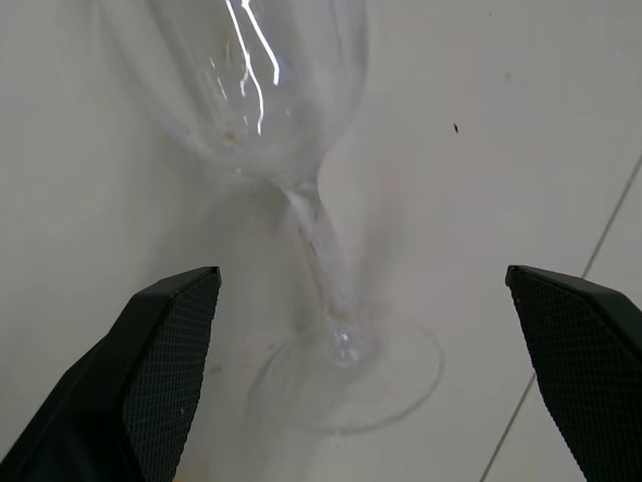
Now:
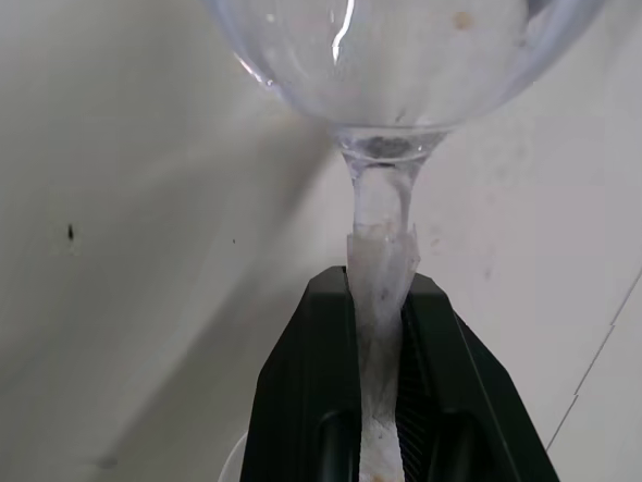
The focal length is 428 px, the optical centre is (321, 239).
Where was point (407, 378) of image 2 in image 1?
on the gripper
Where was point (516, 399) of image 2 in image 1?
on the gripper
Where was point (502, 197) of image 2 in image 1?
out of view
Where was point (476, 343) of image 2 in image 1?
on the gripper
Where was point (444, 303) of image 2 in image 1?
on the gripper
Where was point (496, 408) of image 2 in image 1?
on the gripper
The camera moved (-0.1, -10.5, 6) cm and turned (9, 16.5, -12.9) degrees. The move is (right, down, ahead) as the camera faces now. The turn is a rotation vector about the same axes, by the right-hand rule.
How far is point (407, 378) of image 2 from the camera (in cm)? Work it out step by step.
Same point in image 1: it moves with the camera, so can't triangulate
Depth: about 7.0 cm
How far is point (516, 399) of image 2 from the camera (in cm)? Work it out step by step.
Same point in image 1: it moves with the camera, so can't triangulate
Depth: about 6.4 cm
